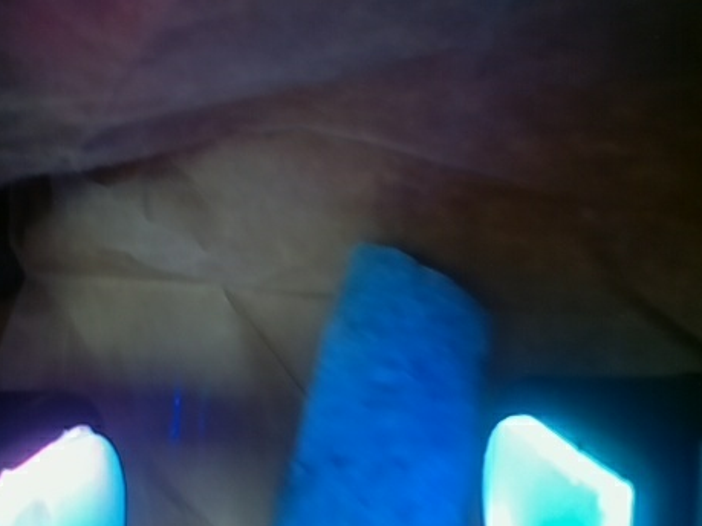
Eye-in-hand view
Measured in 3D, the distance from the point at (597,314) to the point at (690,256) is nineteen millimetres.
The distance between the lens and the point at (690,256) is ninety-four millimetres.
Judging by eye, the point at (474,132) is ninety-six millimetres from the camera.
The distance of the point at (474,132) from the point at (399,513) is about sixty-six millimetres.
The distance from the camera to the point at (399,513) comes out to seventy-three millimetres.
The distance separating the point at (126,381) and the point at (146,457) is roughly fifteen millimetres.
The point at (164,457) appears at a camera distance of eighty-nine millimetres.
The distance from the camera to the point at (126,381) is ninety-one millimetres.
